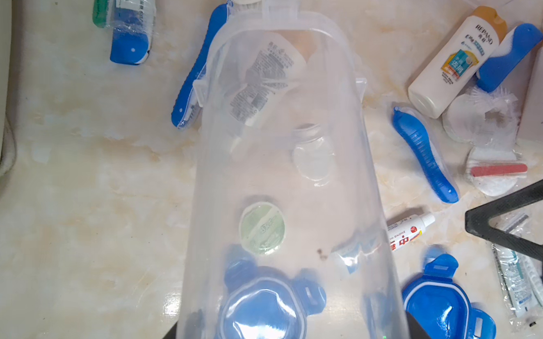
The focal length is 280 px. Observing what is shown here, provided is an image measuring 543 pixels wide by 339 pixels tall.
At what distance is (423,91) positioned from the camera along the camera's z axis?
0.254 metres

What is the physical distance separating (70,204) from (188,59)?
5.92 inches

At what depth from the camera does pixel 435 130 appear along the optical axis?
10.84 inches

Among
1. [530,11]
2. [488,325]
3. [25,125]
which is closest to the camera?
[25,125]

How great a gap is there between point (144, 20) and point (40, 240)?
0.618 ft

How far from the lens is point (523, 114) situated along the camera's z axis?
0.276 metres

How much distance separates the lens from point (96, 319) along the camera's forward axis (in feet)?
0.785

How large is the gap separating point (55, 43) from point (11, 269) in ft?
0.573

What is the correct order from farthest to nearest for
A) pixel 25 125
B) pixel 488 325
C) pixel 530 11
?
pixel 530 11 > pixel 488 325 > pixel 25 125

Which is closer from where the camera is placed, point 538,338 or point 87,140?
point 87,140

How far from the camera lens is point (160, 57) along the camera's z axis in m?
0.250

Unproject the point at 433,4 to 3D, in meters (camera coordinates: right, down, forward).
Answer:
(0.170, -0.162, 0.279)

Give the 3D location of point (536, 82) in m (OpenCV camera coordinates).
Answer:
(0.283, -0.086, 0.274)

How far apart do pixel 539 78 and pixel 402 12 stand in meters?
0.162

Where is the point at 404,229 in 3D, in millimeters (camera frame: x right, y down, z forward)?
(130, 54, 256)

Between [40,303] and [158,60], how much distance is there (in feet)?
0.693

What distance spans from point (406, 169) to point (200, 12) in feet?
0.789

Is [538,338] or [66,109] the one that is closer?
[66,109]

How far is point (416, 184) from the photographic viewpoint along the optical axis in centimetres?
27.2

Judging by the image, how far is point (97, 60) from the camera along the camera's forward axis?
245mm

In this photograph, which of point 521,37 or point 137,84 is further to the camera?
point 521,37

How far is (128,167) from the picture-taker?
0.802 ft

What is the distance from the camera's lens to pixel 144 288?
0.799 feet
